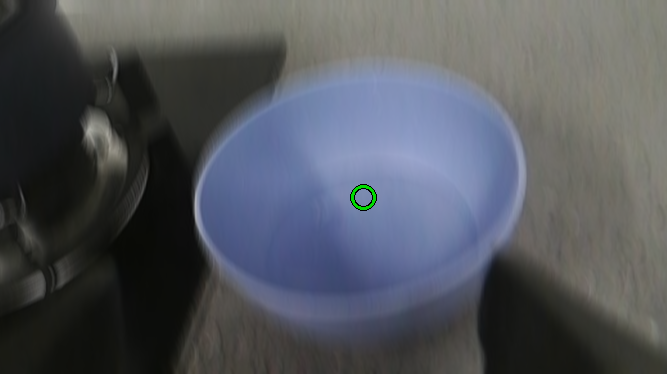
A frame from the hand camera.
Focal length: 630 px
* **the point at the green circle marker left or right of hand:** right
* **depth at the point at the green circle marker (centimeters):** 34.8
